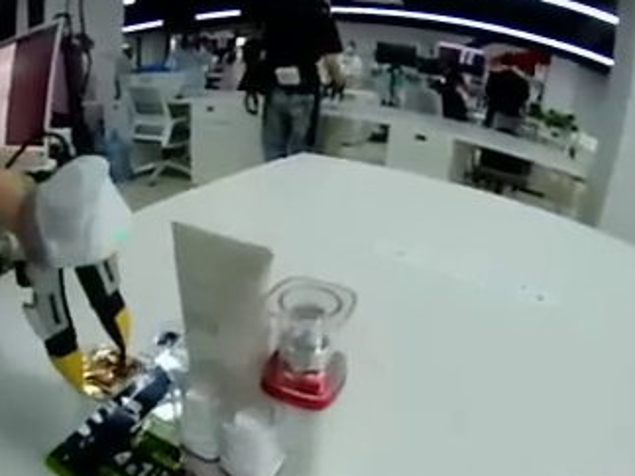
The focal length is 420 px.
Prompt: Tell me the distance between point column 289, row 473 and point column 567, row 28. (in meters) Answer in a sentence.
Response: The estimated distance from point column 567, row 28 to point column 289, row 473 is 5.72 meters.

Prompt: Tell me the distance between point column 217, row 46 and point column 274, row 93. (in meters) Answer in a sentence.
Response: The estimated distance from point column 274, row 93 to point column 217, row 46 is 2.79 meters.

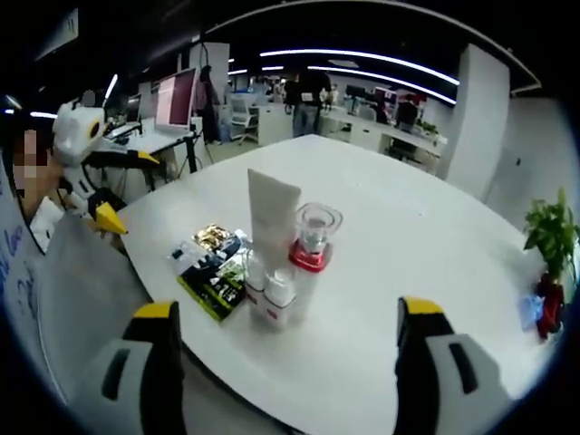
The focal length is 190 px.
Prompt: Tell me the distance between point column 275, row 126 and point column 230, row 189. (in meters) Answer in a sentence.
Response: The estimated distance from point column 230, row 189 to point column 275, row 126 is 2.62 meters.

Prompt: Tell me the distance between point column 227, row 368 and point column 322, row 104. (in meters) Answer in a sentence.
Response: The estimated distance from point column 322, row 104 to point column 227, row 368 is 2.63 meters.

